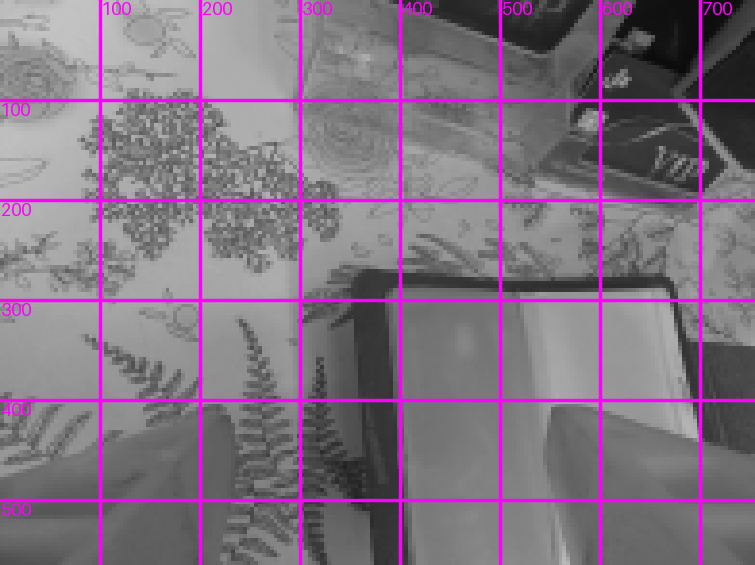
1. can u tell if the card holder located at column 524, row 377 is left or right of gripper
Should be right.
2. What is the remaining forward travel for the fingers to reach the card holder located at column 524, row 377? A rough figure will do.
Estimated 0.08m.
